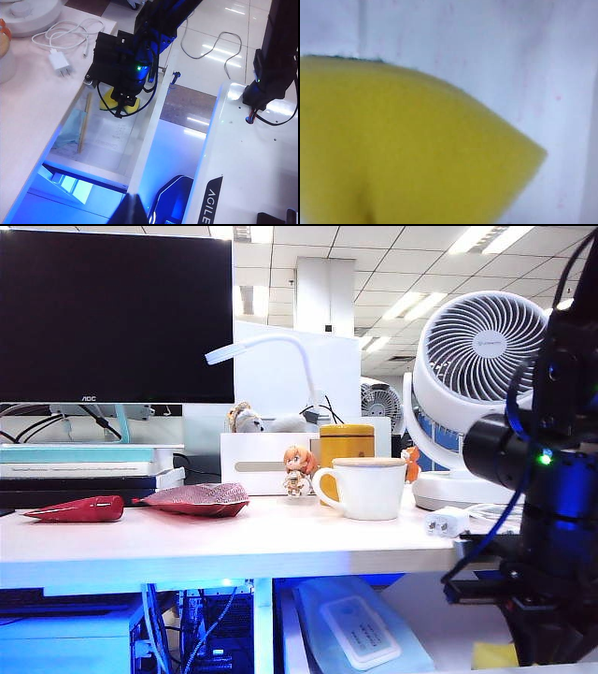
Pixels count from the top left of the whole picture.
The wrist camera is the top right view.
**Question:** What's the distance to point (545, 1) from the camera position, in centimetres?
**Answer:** 15.5 centimetres

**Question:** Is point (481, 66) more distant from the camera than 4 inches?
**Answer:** Yes

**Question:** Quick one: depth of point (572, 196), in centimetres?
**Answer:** 18.4 centimetres

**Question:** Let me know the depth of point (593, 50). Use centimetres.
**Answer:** 16.2 centimetres

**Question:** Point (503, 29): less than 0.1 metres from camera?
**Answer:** No

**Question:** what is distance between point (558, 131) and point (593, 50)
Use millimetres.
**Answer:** 41 millimetres

